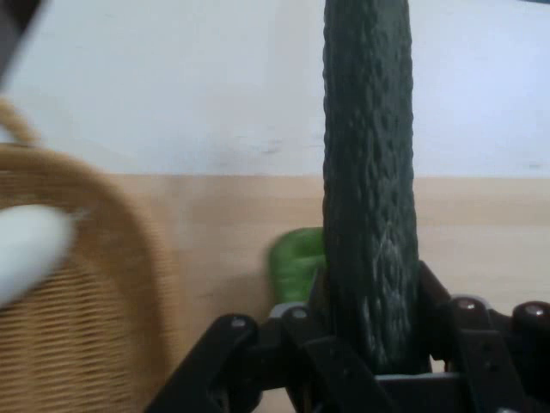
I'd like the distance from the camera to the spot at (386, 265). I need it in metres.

0.144 m.

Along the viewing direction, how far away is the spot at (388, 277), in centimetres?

14.3 cm.

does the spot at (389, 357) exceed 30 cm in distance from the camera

No.

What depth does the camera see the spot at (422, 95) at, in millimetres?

482 mm.

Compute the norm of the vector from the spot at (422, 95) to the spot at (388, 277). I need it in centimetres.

37.5 cm.

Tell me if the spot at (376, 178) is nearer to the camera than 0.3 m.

Yes.

